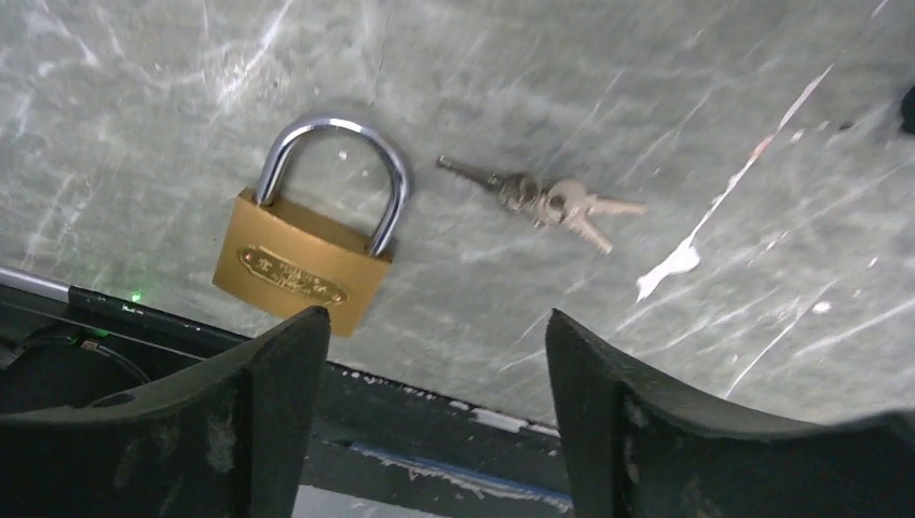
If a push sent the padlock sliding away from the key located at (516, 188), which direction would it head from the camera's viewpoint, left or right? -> Left.
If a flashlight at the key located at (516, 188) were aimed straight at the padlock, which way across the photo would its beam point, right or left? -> Left.
